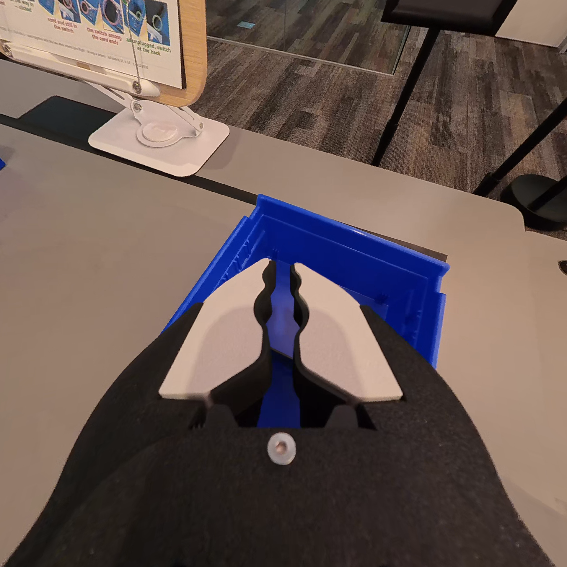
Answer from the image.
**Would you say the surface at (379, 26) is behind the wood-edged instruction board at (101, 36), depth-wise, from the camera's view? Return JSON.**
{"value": true}

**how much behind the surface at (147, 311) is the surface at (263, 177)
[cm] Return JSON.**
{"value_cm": 11.8}

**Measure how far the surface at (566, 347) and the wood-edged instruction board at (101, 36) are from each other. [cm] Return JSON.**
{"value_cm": 71.6}

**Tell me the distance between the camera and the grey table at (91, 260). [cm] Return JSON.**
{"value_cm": 33.5}

